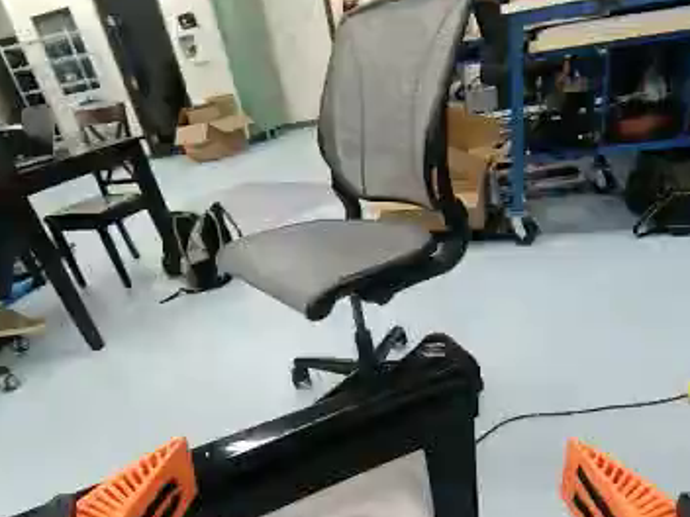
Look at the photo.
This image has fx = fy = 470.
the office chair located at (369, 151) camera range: 1.32m.
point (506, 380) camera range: 1.40m.
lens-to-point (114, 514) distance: 0.13m.
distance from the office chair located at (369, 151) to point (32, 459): 1.44m.
